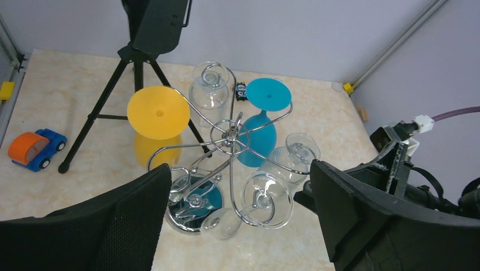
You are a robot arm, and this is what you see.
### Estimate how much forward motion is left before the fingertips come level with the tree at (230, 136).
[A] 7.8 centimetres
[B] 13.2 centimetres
[B] 13.2 centimetres

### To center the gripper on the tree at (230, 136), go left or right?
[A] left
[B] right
[A] left

